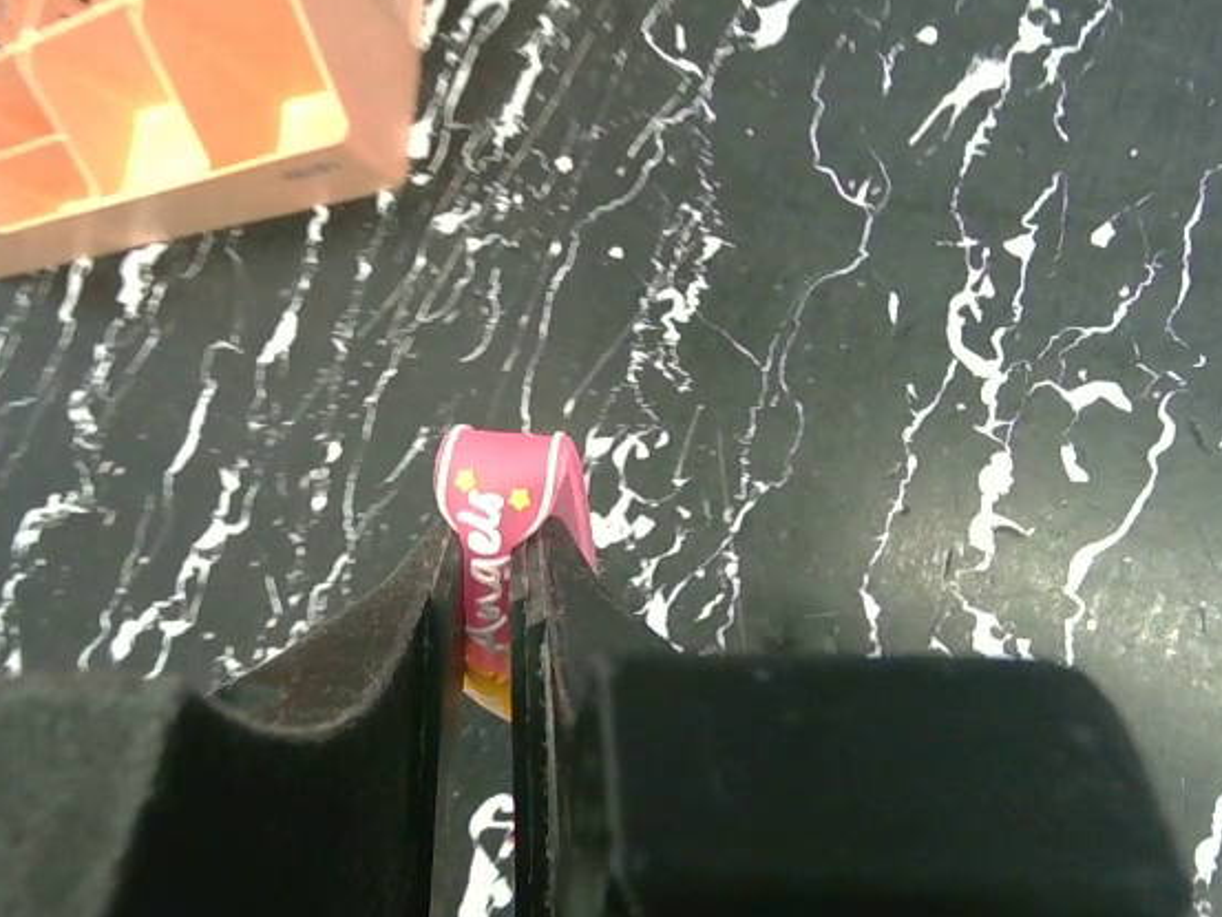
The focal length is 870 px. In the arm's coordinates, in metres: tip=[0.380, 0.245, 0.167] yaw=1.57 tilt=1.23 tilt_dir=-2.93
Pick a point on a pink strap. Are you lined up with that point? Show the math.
Pink strap: pixel (502, 480)
Where the gripper would land if lowered straight down: (747, 604)
Error right in the image: about 0.016 m (measured in the arm's xy plane; from this camera angle, the point appears left of the landing spot)
Error up in the image: about 0.002 m
Image right, in the arm's axes = (cos(yaw), sin(yaw)) = (cos(1.57), sin(1.57)) = (0.001, 1.000)
Image up, in the arm's axes = (-sin(yaw), cos(yaw)) = (-1.000, 0.001)
Move = error right * image right + error up * image up = 0.016 * (0.001, 1.000) + 0.002 * (-1.000, 0.001) = (-0.002, 0.016) m
New position = tip + move = (0.380, 0.245) + (-0.002, 0.016) = (0.378, 0.261) m
Distance to move = sqrt((-0.002)^2 + 0.016^2) = 0.016 m
Lined up (within 0.02 m)? 0.016 < 0.02, so yes
